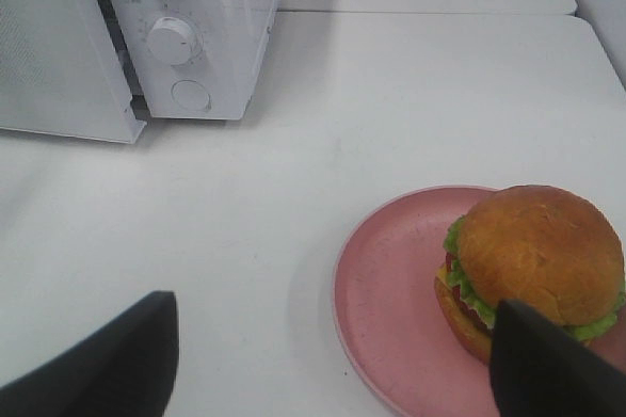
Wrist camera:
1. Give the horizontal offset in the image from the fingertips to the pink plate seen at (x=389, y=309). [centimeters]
Right by 3 cm
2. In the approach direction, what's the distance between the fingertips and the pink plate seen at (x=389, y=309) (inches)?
9 in
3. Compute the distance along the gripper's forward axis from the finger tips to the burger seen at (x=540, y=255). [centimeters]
17 cm
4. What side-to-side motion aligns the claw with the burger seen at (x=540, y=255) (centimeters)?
Right by 11 cm
